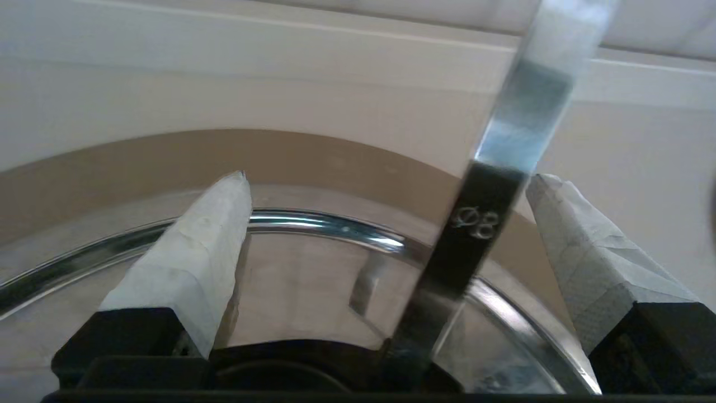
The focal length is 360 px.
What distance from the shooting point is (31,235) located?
0.404 feet

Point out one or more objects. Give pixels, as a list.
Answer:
- handle [498,184]

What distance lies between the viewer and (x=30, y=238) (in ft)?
0.40
